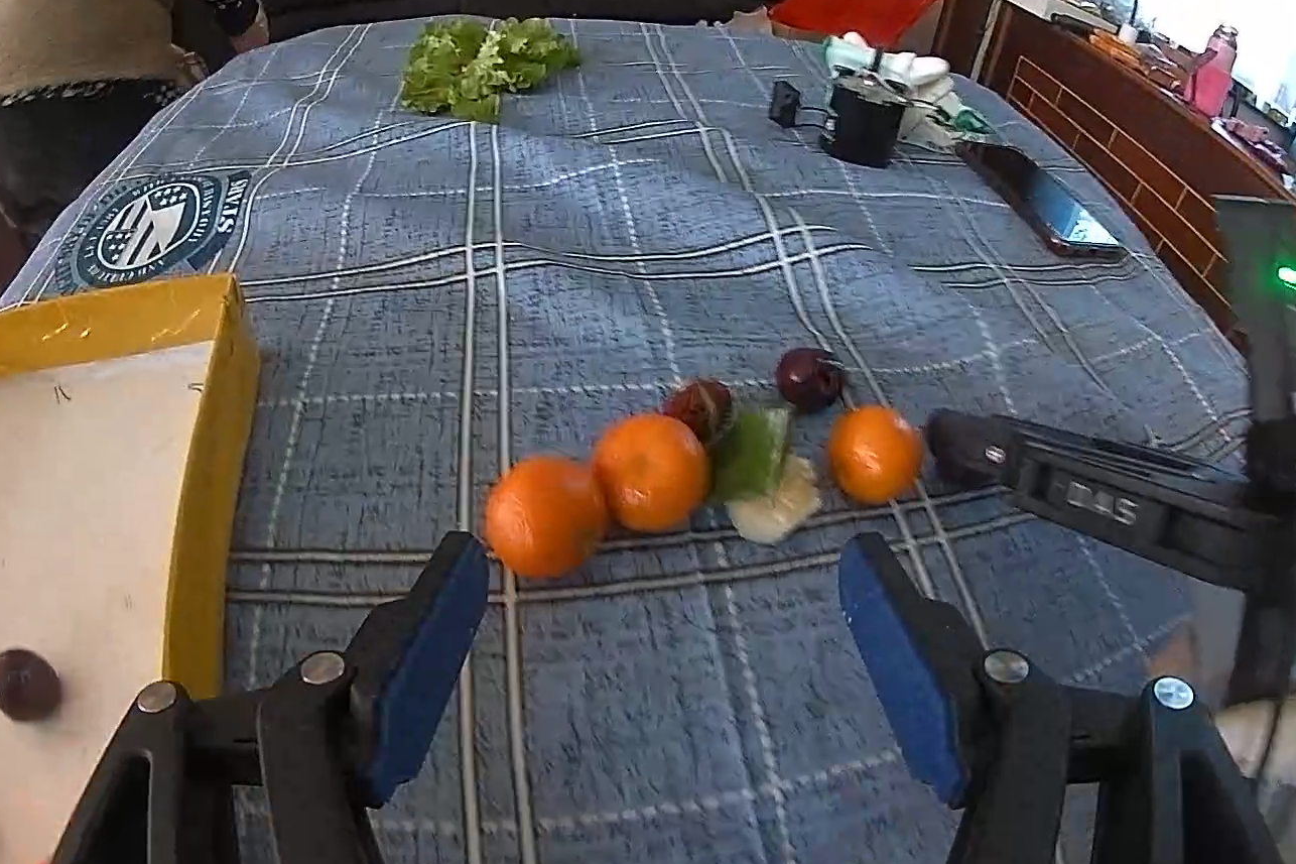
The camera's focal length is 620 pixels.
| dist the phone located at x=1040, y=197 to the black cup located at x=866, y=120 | 6.1 in |
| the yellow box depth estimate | 6.5 in |
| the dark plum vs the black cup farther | The black cup |
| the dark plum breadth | 1.1 in |
